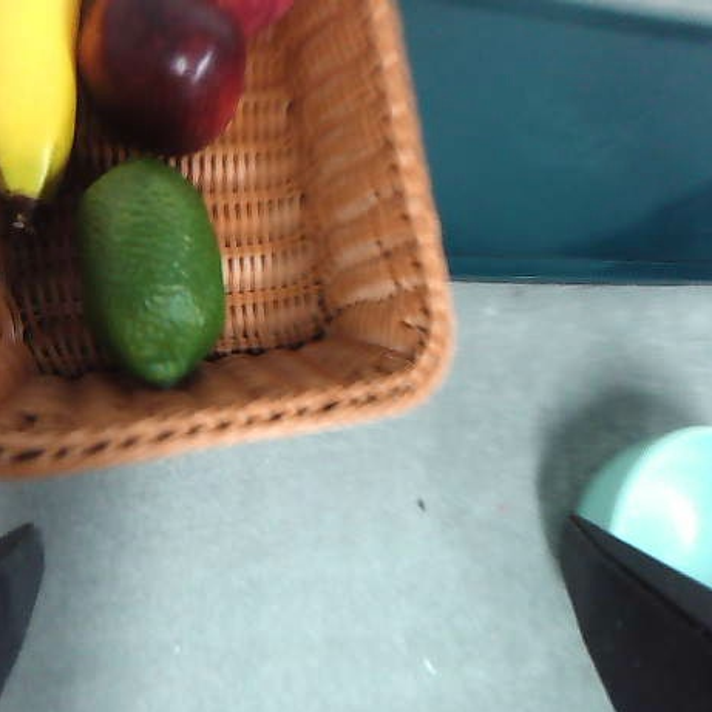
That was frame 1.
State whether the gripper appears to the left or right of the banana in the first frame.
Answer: right
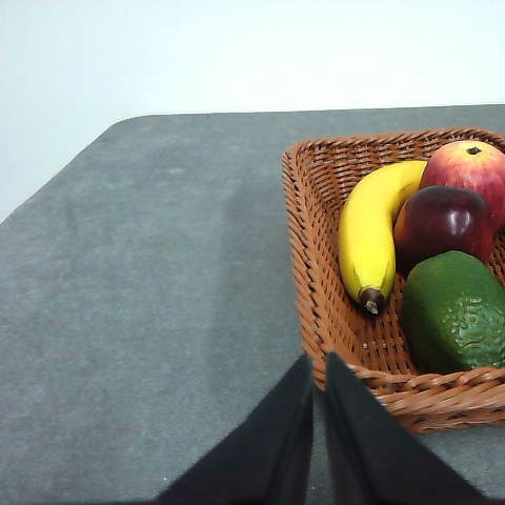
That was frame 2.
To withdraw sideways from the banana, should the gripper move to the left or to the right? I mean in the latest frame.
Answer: left
